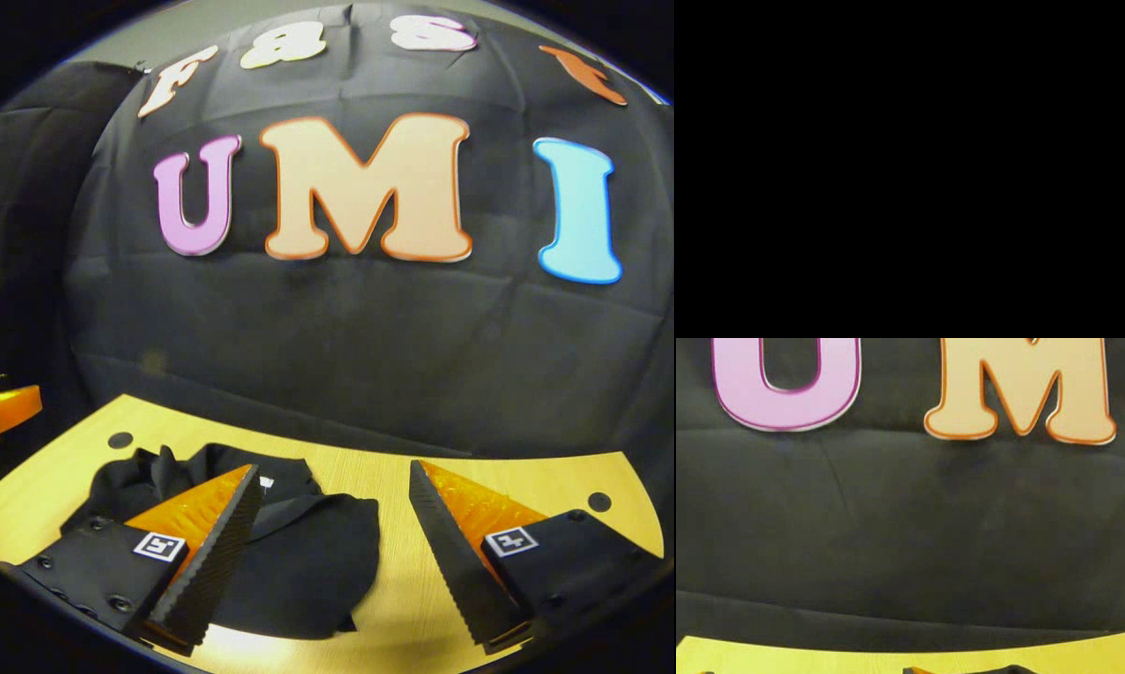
### How far does the black cloth wall at (878, 521) lie from the point of view of this shot? (Unit: cm) Return JSON.
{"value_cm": 54.2}

### Tell me how far into the scene the spot at pixel (925, 374) sits, measured from the camera. (Unit: cm) Return JSON.
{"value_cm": 48.9}

### How far do you reckon the spot at pixel (925, 374) is from the black cloth wall at (878, 521)? (Unit: cm) Return JSON.
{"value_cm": 26.8}

### Estimate depth: the spot at pixel (681, 411). (Unit: cm) Return JSON.
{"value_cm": 49.4}

### how much farther is the spot at pixel (896, 621) compared to the spot at pixel (906, 343)
(Unit: cm) Return JSON.
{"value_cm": 9.5}

### Guess how far the spot at pixel (992, 642) is from the lens. (Unit: cm) Return JSON.
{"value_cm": 58.9}

### Find the depth of the spot at pixel (813, 436). (Unit: cm) Return JSON.
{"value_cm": 51.9}

